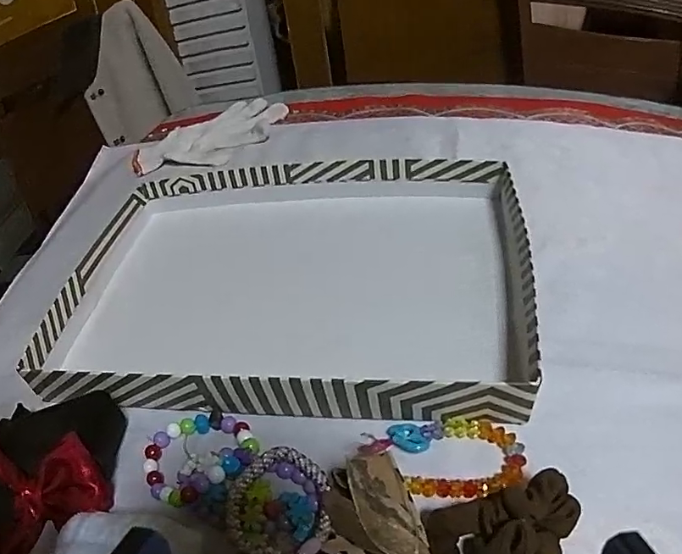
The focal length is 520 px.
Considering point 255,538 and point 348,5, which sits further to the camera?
point 348,5

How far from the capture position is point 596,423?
250 millimetres

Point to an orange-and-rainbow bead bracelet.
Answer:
[464,463]

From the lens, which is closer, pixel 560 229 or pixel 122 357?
pixel 122 357

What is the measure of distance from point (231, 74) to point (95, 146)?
13.96 inches

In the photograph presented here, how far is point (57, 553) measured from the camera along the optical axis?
0.641 feet

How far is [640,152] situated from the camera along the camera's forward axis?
0.480m

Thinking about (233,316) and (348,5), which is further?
(348,5)

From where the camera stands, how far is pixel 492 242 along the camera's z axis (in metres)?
0.374

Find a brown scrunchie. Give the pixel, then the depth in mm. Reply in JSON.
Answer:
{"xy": [511, 531], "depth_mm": 192}

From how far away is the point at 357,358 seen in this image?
307mm

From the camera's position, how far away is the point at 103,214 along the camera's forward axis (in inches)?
20.17

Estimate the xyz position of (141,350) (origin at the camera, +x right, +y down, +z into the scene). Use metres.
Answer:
(-0.140, 0.046, 0.342)

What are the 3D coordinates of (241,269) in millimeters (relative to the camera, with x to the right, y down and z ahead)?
(-74, -7, 388)

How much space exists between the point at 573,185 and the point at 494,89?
0.827 ft

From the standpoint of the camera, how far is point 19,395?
0.331 meters

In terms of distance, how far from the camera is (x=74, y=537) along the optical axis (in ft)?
0.664

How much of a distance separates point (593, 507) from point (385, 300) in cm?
18.4

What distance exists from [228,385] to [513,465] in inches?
6.05
